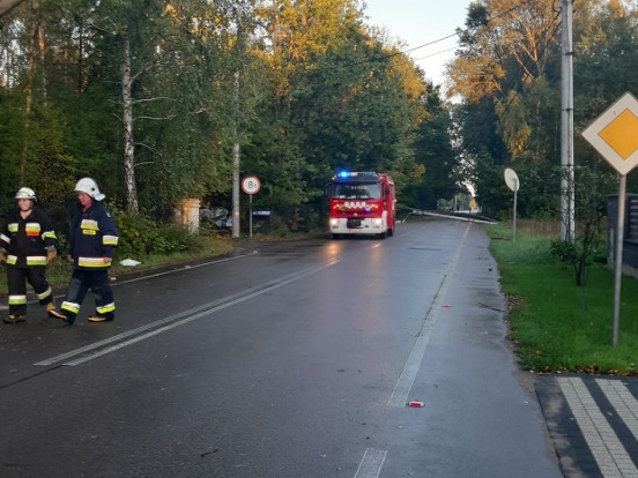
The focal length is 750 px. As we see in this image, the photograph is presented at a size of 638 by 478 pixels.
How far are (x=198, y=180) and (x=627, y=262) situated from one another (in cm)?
1337

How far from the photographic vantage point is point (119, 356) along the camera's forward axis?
7750mm

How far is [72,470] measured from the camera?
444cm

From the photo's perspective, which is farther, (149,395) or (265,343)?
(265,343)

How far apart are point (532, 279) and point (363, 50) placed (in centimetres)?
2564

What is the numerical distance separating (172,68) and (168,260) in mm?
5514

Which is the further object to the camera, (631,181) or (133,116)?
(631,181)

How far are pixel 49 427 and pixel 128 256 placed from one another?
51.1ft

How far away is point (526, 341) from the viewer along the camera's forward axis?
357 inches

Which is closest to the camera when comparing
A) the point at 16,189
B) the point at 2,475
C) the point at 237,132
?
the point at 2,475

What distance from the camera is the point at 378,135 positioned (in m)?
40.0

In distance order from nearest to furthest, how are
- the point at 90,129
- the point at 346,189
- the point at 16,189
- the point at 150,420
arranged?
the point at 150,420
the point at 16,189
the point at 90,129
the point at 346,189

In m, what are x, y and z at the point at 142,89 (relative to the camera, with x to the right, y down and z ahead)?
(-5.24, -4.45, 22.16)

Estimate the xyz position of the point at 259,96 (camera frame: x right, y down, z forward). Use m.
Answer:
(-2.11, -5.06, 26.62)

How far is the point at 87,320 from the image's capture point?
33.1 ft

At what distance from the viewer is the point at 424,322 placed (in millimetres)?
10532

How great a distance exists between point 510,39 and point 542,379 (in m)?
52.7

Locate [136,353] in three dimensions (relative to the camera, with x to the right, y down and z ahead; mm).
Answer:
(-1930, 1219, 7892)

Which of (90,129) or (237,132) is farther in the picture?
(237,132)

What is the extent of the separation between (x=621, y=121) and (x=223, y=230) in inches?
1104

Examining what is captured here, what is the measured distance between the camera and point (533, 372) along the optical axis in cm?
767

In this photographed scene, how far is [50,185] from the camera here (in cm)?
1870

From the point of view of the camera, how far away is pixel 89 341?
27.9ft
